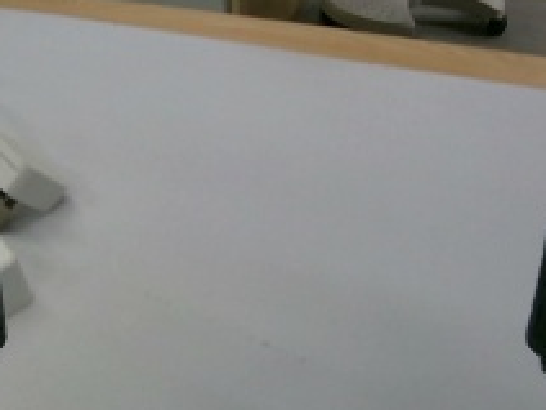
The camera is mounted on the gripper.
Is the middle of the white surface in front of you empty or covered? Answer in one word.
Empty

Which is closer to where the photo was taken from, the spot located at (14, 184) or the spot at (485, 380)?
The spot at (485, 380)

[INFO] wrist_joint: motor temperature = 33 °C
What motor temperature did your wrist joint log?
33 °C

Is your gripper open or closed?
My gripper is open, with its dark fingers far apart at the left and right edges.

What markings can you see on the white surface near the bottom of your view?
A few small, faint smudges

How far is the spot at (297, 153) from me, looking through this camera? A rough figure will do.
30 cm

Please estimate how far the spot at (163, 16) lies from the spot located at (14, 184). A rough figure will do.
31 cm

